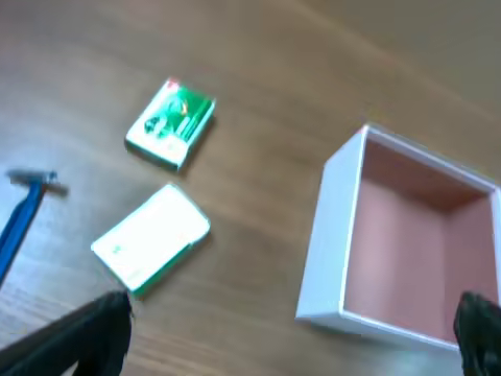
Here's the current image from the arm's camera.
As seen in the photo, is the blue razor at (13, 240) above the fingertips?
yes
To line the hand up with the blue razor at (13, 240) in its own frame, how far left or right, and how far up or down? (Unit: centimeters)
22.9 to the left, 8.6 down
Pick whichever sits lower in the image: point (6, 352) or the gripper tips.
point (6, 352)
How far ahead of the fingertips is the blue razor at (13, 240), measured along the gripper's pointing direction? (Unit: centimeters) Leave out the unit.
15.5
